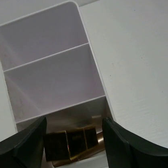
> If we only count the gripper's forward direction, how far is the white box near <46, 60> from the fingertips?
5.4 centimetres
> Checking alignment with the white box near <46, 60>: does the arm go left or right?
left
